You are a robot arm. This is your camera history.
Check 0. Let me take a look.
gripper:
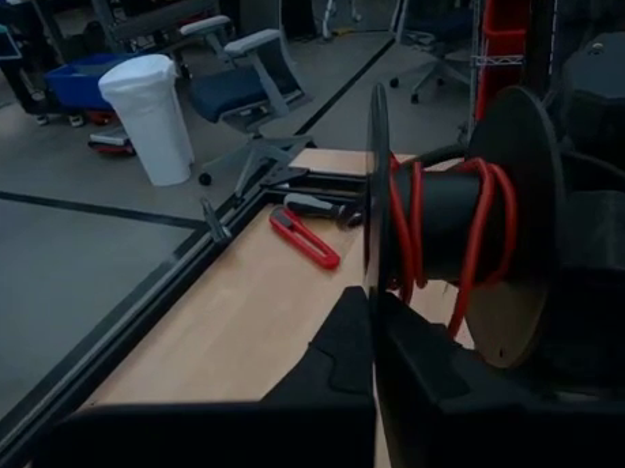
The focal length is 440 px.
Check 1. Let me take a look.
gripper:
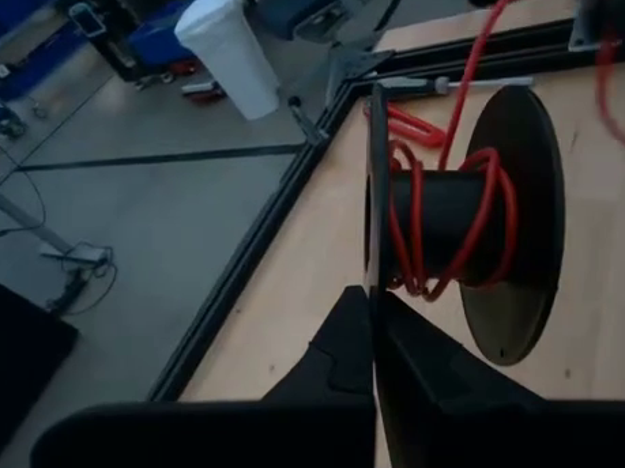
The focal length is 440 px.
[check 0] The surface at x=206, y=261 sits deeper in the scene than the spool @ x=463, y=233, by 0.46 m.
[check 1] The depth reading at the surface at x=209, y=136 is 2.79 m.
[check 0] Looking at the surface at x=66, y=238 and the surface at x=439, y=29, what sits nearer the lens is the surface at x=66, y=238.
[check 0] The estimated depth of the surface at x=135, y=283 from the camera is 1.89 m.
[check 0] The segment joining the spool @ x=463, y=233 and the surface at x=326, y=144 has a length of 2.57 m.
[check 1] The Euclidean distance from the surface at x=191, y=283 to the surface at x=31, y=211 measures 2.20 m.
